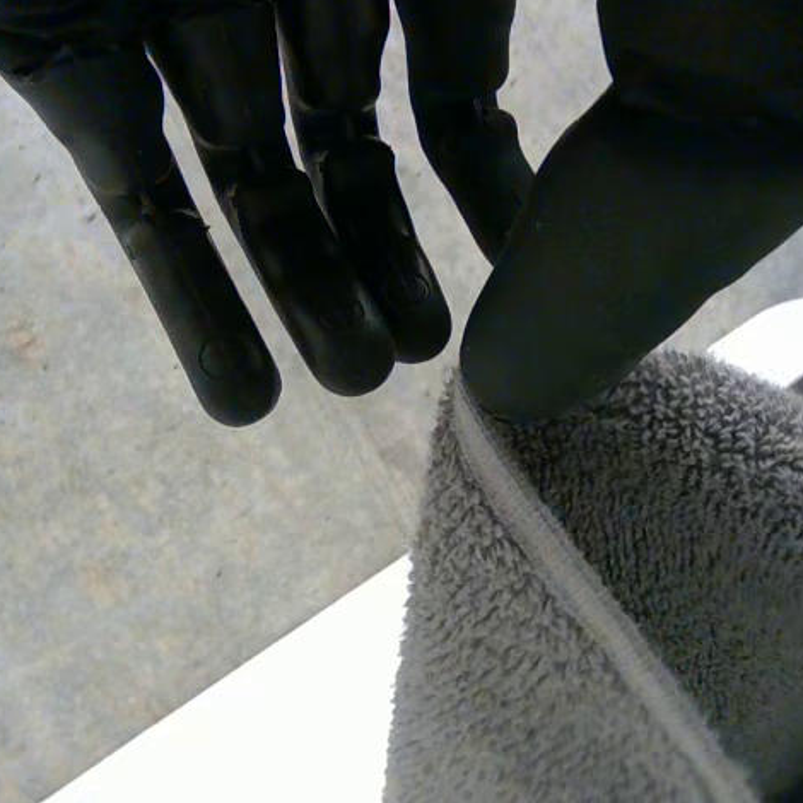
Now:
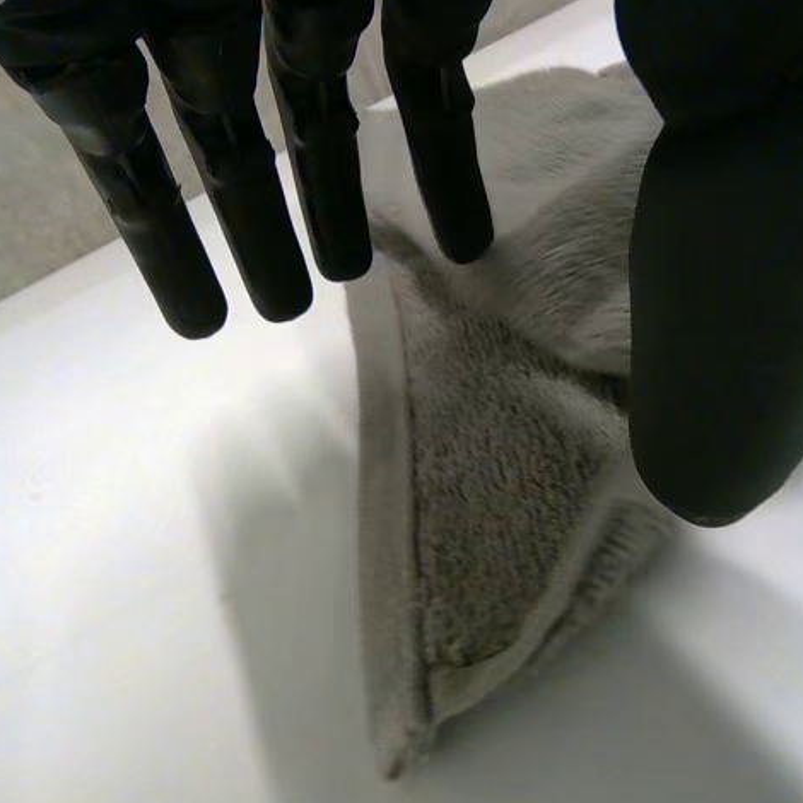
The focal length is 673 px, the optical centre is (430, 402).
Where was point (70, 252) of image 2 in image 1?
[149, 716]
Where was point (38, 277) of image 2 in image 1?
[119, 744]
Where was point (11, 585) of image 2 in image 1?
out of view
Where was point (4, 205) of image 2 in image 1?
[98, 685]
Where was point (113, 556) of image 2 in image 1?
out of view
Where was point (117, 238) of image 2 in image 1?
[190, 699]
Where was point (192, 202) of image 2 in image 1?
[256, 660]
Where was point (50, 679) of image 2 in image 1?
out of view
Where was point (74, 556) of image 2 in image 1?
out of view
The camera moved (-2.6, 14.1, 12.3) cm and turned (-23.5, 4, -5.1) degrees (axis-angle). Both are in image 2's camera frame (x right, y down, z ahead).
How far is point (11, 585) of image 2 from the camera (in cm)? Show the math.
Match in image 1: out of view, so can't triangulate
Depth by eye ≈ 21.8 cm
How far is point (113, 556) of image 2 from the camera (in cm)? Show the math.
Match in image 1: out of view, so can't triangulate
Depth by eye ≈ 21.2 cm
